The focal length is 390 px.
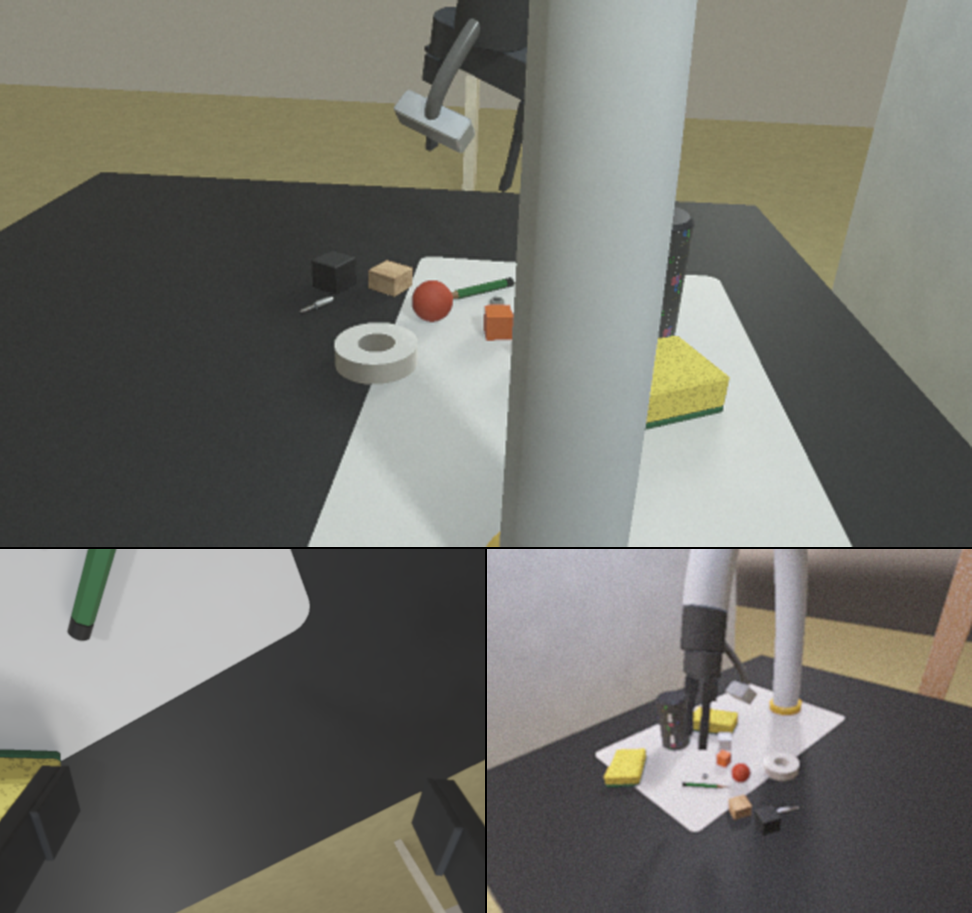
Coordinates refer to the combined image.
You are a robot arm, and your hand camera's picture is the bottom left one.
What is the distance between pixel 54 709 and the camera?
8.41 inches

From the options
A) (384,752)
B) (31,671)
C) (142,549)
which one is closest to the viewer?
(142,549)

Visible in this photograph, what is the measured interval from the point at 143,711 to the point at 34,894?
220mm

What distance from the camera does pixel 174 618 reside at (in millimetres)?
195

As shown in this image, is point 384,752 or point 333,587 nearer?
point 333,587

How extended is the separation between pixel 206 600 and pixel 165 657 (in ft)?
0.12

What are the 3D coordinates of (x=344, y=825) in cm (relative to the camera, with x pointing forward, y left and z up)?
(39.7, -10.3, -9.5)

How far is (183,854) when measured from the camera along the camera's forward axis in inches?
13.99

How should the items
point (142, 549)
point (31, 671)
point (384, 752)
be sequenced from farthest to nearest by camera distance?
1. point (384, 752)
2. point (31, 671)
3. point (142, 549)

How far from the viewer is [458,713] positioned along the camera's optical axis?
0.32 m

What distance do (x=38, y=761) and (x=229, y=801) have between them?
5.75 inches

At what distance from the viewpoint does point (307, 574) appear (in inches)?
7.81

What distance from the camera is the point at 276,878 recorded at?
227.7cm

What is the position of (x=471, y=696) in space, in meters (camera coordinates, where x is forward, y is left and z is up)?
(0.303, -0.176, 0.027)

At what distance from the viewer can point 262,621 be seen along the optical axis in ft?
0.69

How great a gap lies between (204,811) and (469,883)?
25.6 cm

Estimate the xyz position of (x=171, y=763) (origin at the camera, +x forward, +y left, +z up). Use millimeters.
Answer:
(269, 49, -22)

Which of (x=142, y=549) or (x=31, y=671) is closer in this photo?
(x=142, y=549)

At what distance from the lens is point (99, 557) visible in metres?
0.16

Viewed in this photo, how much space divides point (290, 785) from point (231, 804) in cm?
5.1

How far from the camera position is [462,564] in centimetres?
21.8

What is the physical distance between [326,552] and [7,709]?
0.595 feet
